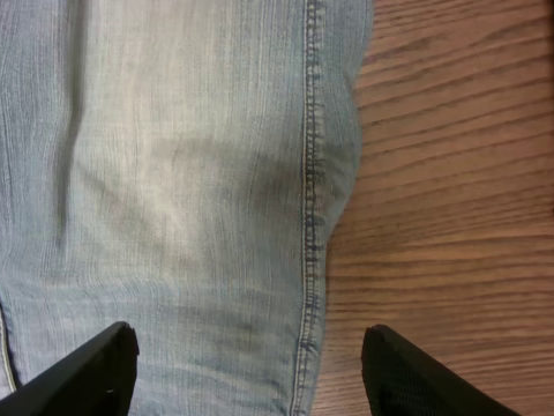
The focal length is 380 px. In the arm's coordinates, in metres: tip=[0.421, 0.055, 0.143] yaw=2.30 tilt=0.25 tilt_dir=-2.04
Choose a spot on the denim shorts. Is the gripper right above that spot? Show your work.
Denim shorts: at (125, 194)
Going straight down, the gripper lands at: (271, 216)
Offset right in the picture: about -0.098 m
Offset up in the picture: about 0.011 m
Picture right, in the arm's axes = (cos(yaw), sin(yaw)) = (cos(2.30), sin(2.30)) = (-0.666, 0.746)
Picture up, in the arm's axes = (-sin(yaw), cos(yaw)) = (-0.746, -0.666)
Move = offset right * picture right + offset up * picture up = -0.098 * (-0.666, 0.746) + 0.011 * (-0.746, -0.666) = (0.057, -0.080) m
Goal = tip + move = (0.421, 0.055) + (0.057, -0.080) = (0.478, -0.025) m
Distance to move = sqrt(0.057^2 + (-0.080)^2) = 0.098 m
Lined up (within 0.02 m)? 0.098 >= 0.02, so no
